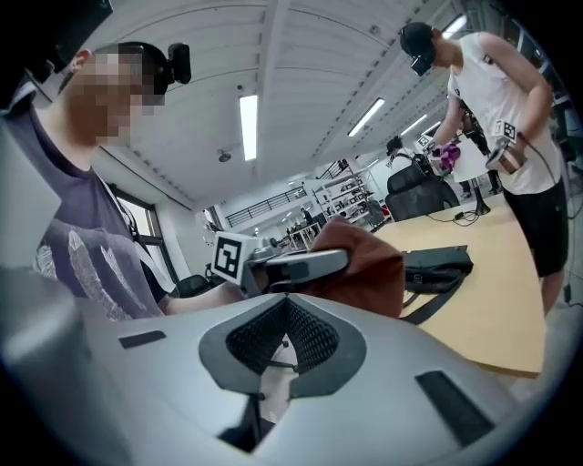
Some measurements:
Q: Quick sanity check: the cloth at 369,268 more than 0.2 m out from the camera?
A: no
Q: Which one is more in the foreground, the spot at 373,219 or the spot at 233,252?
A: spot at 233,252
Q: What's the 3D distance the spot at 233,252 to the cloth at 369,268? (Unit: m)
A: 0.17
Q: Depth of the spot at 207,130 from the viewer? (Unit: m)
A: 1.57
